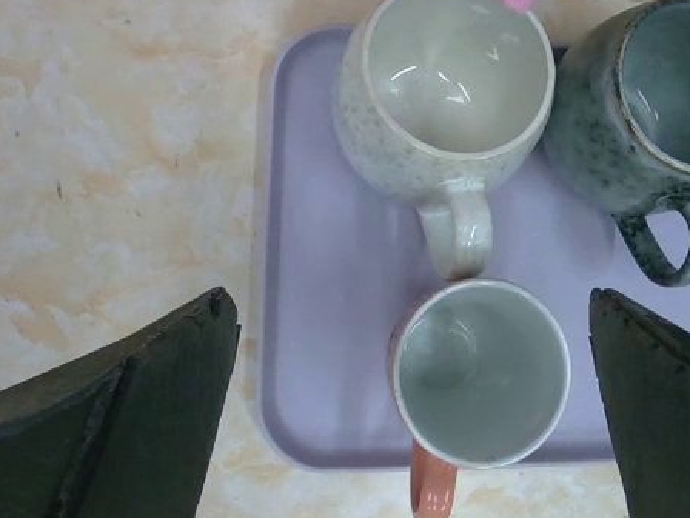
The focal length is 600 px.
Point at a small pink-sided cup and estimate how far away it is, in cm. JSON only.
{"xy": [479, 353], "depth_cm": 30.0}
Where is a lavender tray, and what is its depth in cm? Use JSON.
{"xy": [345, 258], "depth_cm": 30.6}
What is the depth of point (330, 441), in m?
0.294
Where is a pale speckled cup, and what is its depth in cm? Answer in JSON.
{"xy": [448, 73], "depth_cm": 30.8}
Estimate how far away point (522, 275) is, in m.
0.320
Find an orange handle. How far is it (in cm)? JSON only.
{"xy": [430, 474], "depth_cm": 23.1}
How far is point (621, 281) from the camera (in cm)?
32.8
